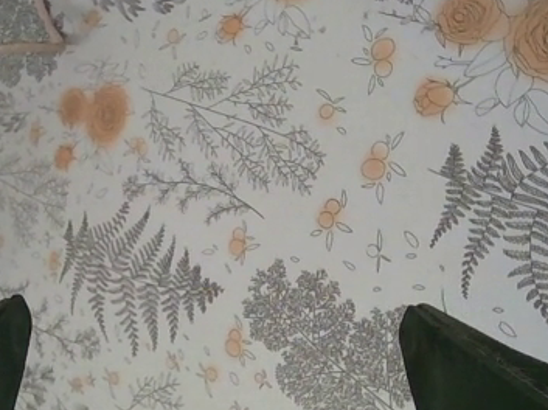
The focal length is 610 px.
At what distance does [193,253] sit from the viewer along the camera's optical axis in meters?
0.38

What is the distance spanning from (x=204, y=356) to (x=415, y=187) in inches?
6.49

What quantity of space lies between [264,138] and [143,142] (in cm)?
10.1

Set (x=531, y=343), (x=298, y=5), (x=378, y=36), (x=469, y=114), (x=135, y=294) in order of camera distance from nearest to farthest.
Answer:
(x=531, y=343)
(x=469, y=114)
(x=378, y=36)
(x=298, y=5)
(x=135, y=294)

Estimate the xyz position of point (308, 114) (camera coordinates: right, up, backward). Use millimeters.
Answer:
(18, 50, -343)

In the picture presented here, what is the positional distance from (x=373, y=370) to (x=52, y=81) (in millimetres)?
337

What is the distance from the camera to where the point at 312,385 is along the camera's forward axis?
1.074 ft

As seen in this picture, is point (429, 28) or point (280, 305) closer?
point (429, 28)

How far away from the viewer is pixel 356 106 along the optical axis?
327 millimetres

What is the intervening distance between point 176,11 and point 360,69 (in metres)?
0.15

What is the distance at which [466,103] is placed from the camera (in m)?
0.29

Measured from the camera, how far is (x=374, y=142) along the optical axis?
32.0 centimetres

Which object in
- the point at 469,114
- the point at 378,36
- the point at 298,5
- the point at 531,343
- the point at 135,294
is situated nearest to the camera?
the point at 531,343

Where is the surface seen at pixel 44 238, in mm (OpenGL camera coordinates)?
(-183, -26, -470)

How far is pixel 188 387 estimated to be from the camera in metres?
0.38

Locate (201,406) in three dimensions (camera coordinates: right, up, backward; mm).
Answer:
(-45, -124, -369)

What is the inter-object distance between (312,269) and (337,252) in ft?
0.06

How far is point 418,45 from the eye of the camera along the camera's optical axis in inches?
12.23

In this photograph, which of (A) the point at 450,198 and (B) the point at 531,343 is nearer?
(B) the point at 531,343

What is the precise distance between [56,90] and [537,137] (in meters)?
0.35

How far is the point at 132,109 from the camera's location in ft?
1.39

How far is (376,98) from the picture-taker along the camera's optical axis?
12.64 inches

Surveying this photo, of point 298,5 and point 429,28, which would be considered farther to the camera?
point 298,5
